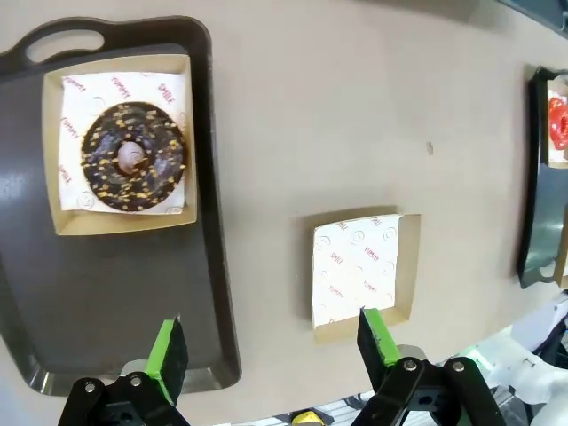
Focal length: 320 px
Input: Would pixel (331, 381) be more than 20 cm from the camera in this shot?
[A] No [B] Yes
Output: B
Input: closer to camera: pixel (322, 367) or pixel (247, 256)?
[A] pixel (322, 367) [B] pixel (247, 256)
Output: B
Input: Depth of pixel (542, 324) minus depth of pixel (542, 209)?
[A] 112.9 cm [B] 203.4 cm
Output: A
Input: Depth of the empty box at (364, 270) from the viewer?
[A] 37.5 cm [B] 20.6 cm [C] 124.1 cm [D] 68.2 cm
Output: A
